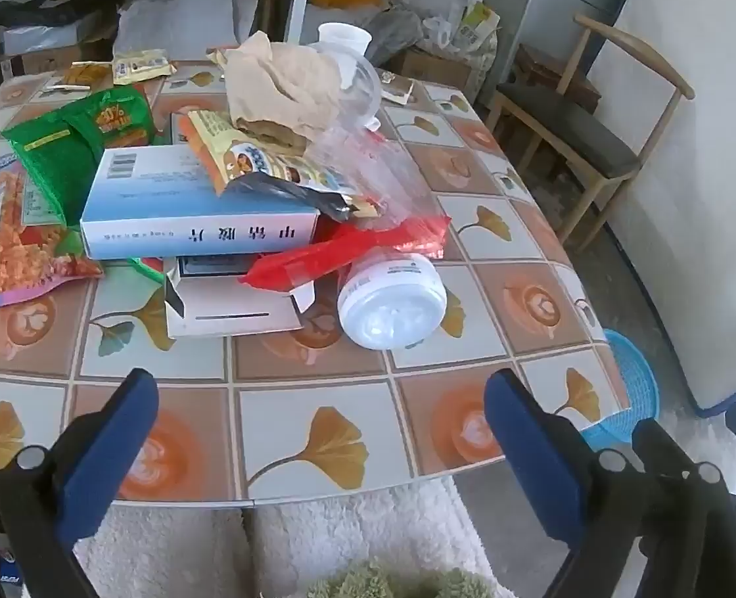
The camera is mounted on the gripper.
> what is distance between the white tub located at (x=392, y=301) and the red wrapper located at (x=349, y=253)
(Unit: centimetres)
3.9
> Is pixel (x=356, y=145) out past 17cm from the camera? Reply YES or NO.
YES
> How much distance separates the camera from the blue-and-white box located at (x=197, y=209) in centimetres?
19.5
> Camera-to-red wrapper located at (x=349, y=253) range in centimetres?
21.2
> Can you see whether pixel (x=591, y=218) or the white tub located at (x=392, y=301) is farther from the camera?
pixel (x=591, y=218)
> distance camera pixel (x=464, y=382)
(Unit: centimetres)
27.2
